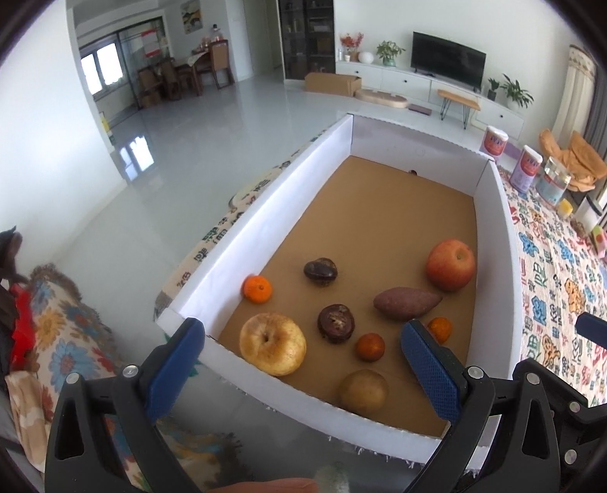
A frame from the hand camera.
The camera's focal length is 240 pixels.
[INFO] the white box seen at (242, 244) observed depth: 0.25 m
[INFO] the long white cabinet seen at (420, 87) distance to camera: 2.07 m
[INFO] sensor-to-shiny grey floor seen at (212, 124) distance: 2.11 m
[INFO] depth at the point at (361, 447): 0.11 m
